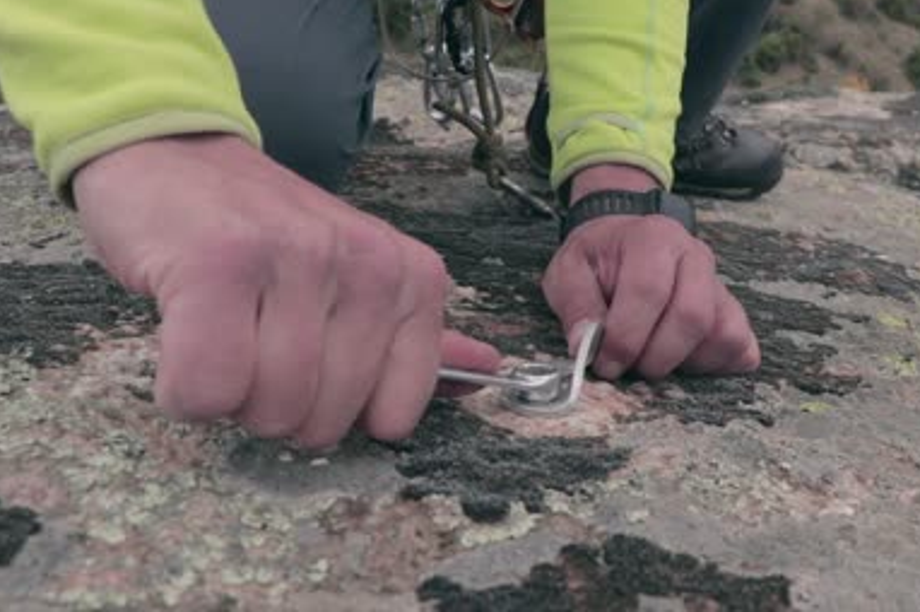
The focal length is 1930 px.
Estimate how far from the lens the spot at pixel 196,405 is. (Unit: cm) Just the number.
79.4

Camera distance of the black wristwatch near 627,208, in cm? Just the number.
116.8

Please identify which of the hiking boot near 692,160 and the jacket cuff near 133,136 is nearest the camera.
jacket cuff

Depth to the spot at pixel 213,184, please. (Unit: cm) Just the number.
82.6

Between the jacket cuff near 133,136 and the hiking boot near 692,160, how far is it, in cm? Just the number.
86.6

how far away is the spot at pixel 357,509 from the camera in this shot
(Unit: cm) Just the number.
88.0

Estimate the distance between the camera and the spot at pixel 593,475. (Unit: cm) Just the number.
93.5

